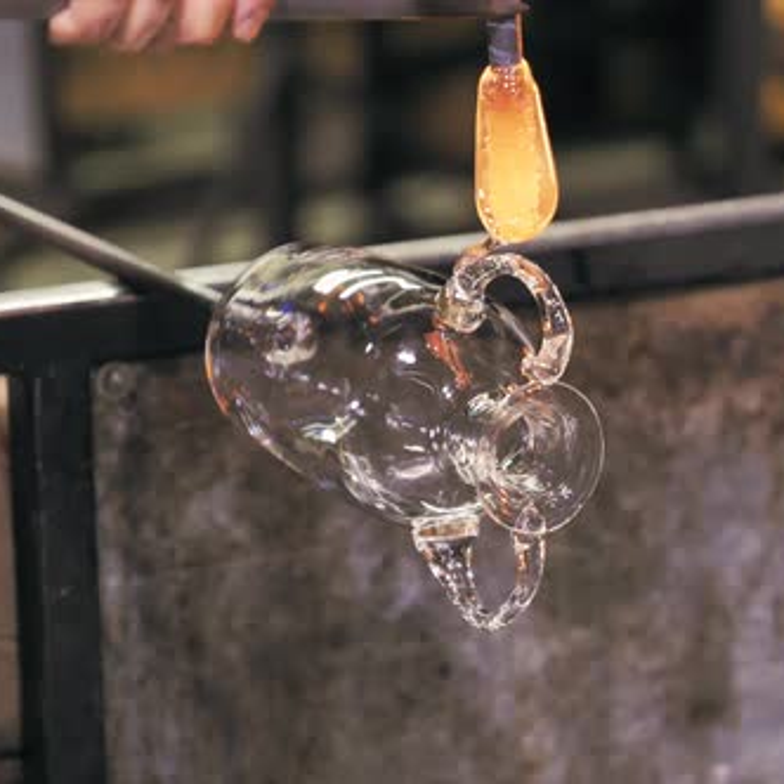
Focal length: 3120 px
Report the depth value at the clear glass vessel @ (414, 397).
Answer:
63 in from the camera.
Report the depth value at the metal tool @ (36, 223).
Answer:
69 in from the camera.
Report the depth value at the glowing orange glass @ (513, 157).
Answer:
62 in from the camera.
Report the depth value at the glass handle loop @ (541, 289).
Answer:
62 in from the camera.
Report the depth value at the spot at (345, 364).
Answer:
64 in from the camera.
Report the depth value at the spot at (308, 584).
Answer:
71 in from the camera.
